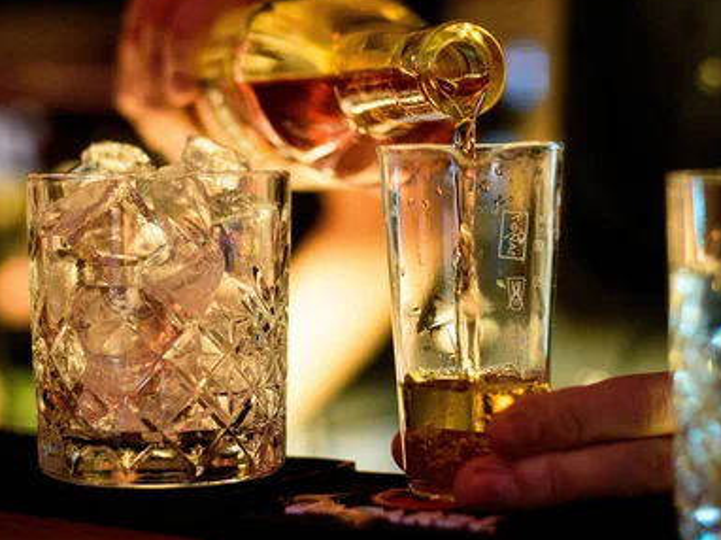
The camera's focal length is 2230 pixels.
Operator: Please report the distance between the lens and the tall glass with ice @ (161, 316). Measure in cm. Number only.
Robot: 72.3
Operator: From this vantage point, how far off is the tall drinking glass @ (467, 293)? Measure in cm. Number only.
Robot: 71.4
Operator: Tell me the distance from the camera to the ice cube @ (114, 159). Measure in cm. Number only.
Robot: 78.3
Operator: Can you measure the tall drinking glass @ (467, 293) to the tall glass with ice @ (161, 316)? Measure in cm. Number only.
Robot: 9.9
Operator: So is the point at (476, 46) further from the camera than 40 cm, would you say? True or false?
Robot: True.
Operator: Tell me the distance from the viewpoint to the point at (703, 389). Measure in cm. Number only.
Robot: 62.2
